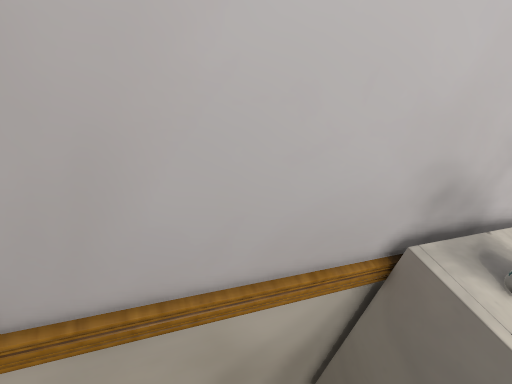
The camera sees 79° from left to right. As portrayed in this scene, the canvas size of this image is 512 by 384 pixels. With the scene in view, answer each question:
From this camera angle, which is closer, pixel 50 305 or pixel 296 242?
pixel 50 305

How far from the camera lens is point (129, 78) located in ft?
0.714

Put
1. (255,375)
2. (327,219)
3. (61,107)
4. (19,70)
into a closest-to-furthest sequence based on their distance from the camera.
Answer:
(19,70)
(61,107)
(327,219)
(255,375)

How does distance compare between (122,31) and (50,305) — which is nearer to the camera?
(122,31)

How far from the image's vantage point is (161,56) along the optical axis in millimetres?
217

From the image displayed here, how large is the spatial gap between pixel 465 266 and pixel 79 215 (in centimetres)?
54.0

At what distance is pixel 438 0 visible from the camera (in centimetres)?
27.3

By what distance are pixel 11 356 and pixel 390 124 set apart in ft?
1.536

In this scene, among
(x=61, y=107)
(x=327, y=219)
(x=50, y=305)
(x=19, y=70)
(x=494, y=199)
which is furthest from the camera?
(x=494, y=199)

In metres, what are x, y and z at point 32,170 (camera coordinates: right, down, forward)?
(-0.167, -0.016, 0.230)

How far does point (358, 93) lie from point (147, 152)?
206 mm

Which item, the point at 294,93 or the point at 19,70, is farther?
the point at 294,93

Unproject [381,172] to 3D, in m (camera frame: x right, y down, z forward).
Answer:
(0.159, -0.025, 0.391)

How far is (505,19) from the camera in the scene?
316 mm

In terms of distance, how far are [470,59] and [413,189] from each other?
178 millimetres

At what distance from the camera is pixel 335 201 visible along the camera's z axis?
15.41 inches

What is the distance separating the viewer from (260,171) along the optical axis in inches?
12.39

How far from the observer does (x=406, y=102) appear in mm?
334

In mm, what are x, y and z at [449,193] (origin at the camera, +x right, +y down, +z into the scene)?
(308, 2, 490)

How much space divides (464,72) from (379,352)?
0.483 m

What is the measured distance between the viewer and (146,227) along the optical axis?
0.993ft

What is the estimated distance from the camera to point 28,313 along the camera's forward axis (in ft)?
1.023

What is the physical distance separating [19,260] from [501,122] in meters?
0.589
